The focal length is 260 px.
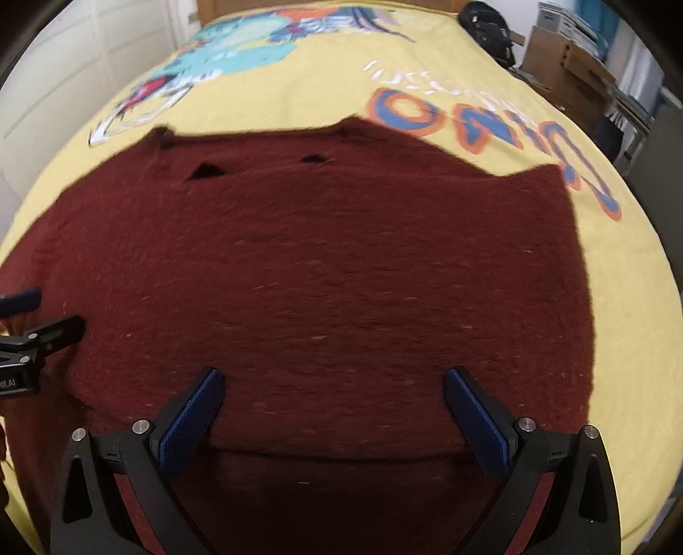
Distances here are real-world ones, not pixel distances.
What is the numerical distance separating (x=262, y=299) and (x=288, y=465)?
0.234 feet

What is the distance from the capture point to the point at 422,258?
0.118 metres

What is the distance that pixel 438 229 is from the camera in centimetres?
12.4

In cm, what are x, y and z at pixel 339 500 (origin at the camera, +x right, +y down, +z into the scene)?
(0.1, 8.3, 8.1)

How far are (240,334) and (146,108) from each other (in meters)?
0.465

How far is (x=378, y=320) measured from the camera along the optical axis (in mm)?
108

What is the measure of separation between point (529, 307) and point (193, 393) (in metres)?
0.152

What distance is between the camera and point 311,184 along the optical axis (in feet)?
0.439

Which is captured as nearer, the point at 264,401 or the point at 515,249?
the point at 264,401

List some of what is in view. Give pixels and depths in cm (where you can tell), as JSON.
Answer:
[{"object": "dark bag", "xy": [487, 25]}, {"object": "yellow sheet", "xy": [298, 86], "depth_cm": 24.3}]

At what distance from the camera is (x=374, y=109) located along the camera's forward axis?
0.207 meters

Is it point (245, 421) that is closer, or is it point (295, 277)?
point (245, 421)

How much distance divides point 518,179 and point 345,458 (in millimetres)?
181

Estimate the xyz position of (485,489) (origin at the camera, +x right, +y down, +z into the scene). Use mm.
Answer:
(66, 88, 79)

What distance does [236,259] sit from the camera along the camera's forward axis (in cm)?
12.0

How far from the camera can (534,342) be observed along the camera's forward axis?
9.8cm

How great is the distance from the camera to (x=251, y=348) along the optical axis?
0.342 ft

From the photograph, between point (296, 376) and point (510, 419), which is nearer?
point (510, 419)
